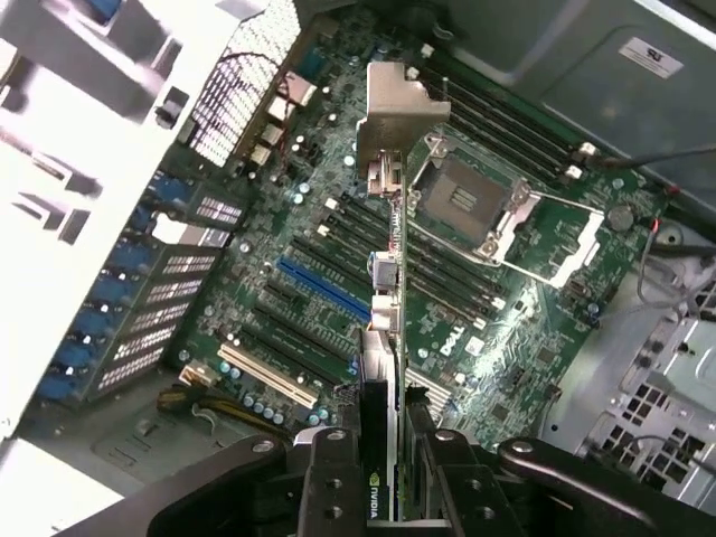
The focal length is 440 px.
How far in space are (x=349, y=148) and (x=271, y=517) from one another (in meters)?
0.298

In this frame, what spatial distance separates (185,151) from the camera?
25.1 cm

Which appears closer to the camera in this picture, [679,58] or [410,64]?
[679,58]

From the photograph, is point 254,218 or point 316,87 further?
point 254,218

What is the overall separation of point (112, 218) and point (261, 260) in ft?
0.514

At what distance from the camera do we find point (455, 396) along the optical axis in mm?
356

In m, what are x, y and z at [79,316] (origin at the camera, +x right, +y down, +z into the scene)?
(-0.145, 0.022, 0.229)

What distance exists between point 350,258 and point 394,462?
23.2 centimetres

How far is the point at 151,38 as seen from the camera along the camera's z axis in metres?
0.355

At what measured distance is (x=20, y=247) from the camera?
36.7 cm

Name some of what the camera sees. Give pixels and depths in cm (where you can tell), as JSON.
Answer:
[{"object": "empty CPU socket", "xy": [464, 203], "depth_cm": 35.1}, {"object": "gpu", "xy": [383, 337]}]

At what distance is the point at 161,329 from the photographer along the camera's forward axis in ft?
1.042

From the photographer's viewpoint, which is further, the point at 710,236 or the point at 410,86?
the point at 710,236

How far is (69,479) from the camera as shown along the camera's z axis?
0.214m

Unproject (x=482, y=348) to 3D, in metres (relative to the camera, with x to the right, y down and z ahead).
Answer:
(0.102, 0.060, 0.355)

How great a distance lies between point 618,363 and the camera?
371 mm

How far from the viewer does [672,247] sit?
362 mm

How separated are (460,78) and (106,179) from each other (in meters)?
0.300
